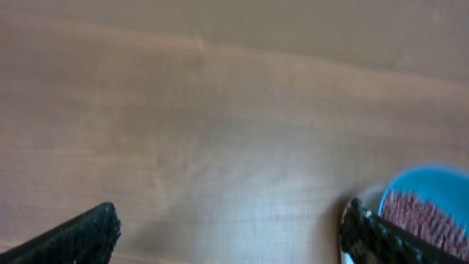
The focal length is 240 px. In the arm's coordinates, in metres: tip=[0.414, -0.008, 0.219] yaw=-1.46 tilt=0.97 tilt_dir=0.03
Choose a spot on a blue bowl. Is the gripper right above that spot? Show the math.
Blue bowl: pixel (438, 182)
Spot straight below the gripper: (213, 248)
Gap right in the picture ≈ 0.257 m
Gap up in the picture ≈ 0.066 m
Picture right, in the arm's axes = (cos(yaw), sin(yaw)) = (cos(-1.46), sin(-1.46)) = (0.111, -0.994)
Picture up, in the arm's axes = (-sin(yaw), cos(yaw)) = (0.994, 0.111)
Move = gap right × picture right + gap up × picture up = 0.257 × (0.111, -0.994) + 0.066 × (0.994, 0.111) = (0.094, -0.248) m
Target = tip + move = (0.414, -0.008) + (0.094, -0.248) = (0.508, -0.256) m
Distance to move = √(0.094² + (-0.248)²) = 0.265 m
Lined up (within 0.02 m)? 0.265 ≥ 0.02, so no
